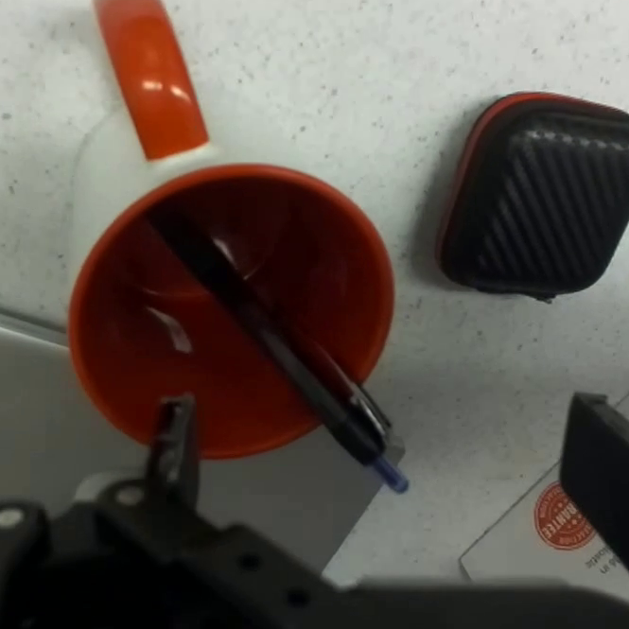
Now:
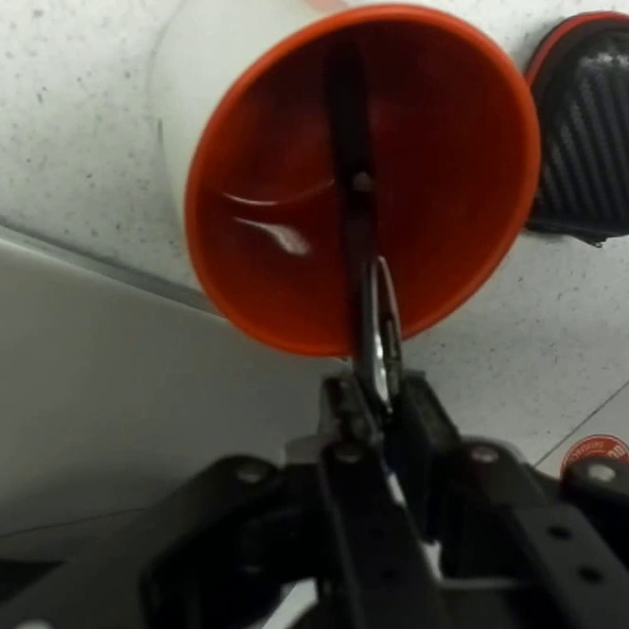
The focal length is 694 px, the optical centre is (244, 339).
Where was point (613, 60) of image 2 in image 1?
[540, 137]
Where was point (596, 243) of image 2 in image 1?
[546, 299]
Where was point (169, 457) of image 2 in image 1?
hidden
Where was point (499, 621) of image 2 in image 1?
on the gripper
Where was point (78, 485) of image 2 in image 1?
hidden
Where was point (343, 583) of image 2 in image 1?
on the gripper
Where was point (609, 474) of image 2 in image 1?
on the gripper
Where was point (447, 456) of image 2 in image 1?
on the gripper
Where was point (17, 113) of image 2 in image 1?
out of view
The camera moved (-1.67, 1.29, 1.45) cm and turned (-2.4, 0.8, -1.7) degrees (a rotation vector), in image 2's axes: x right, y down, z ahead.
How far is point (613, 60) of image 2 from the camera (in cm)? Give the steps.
Match in image 1: (540, 137)
Lens distortion: small
Corrected for the turn = (540, 137) rotated by (2.4, -0.8, 1.7) degrees = (539, 115)
Disparity in x = 539 - 613 = -74 px
Pixels from centre = 539 - 244 = 295 px
Depth = (focal length * move right - pixels from centre * move ahead) / disparity = (694 * (-1.67) - 295 * 1.45) / (-74) = (-1158.98 - 427.75) / (-74) = -1586.73 / (-74) = 21.4 cm
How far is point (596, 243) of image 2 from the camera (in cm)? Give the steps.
Match in image 1: (546, 299)
Lens distortion: small
Corrected for the turn = (546, 299) rotated by (2.4, -0.8, 1.7) degrees = (537, 279)
Disparity in x = 537 - 596 = -59 px
Pixels from centre = 537 - 244 = 293 px
Depth = (focal length * move right - pixels from centre * move ahead) / disparity = (694 * (-1.67) - 293 * 1.45) / (-59) = (-1158.98 - 424.85) / (-59) = -1583.83 / (-59) = 26.8 cm
